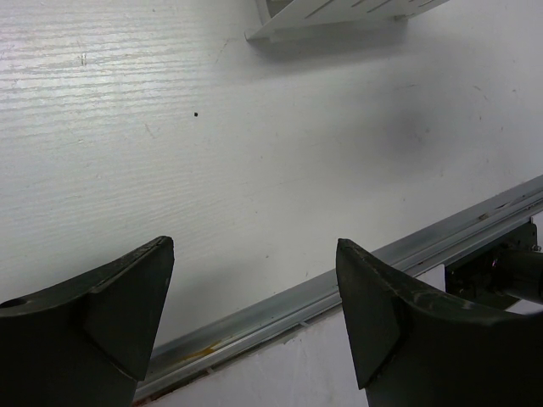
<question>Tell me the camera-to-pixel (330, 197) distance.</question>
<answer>It's about 308 mm away.</answer>
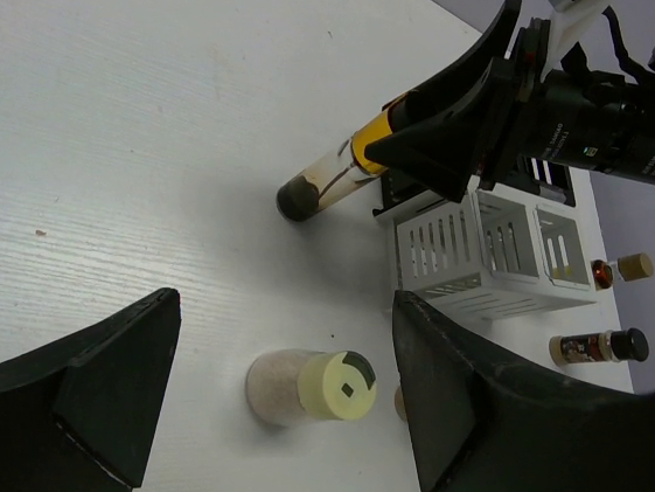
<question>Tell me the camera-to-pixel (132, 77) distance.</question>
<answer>It's about 402 mm away.</answer>
